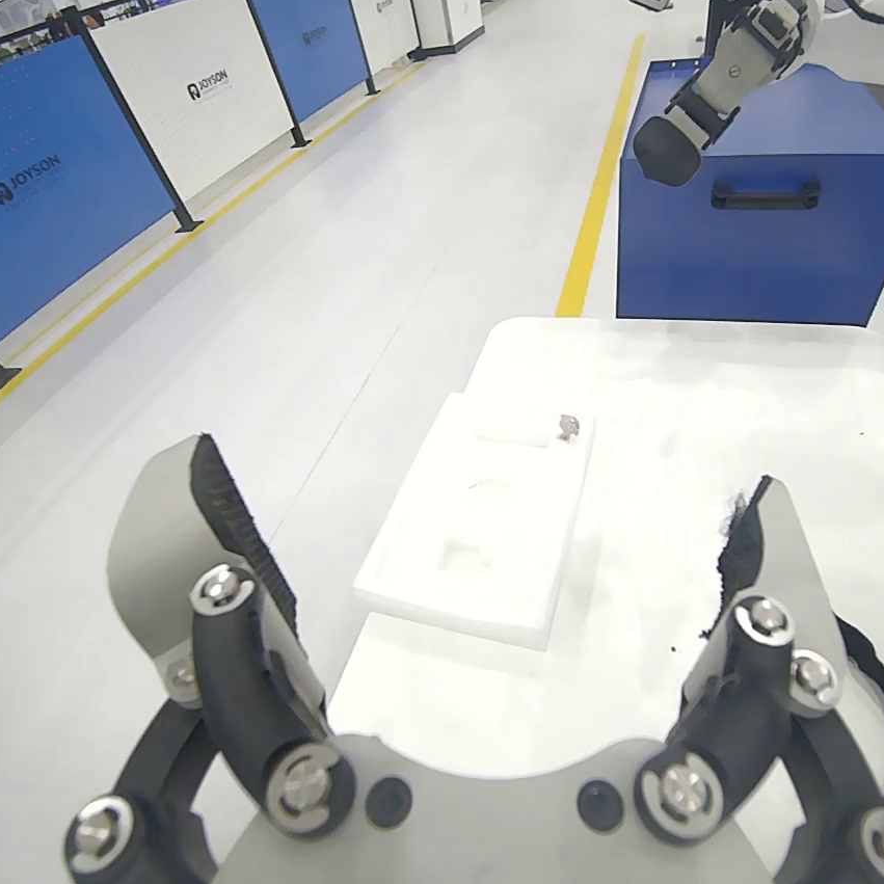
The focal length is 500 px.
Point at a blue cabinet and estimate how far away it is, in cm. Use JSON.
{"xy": [766, 240], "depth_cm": 72.2}
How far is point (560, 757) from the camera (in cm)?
40.9
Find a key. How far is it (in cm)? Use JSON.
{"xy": [566, 426], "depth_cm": 61.6}
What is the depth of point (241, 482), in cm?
153.8
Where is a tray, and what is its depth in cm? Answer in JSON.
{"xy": [487, 584], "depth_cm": 48.9}
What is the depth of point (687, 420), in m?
0.644
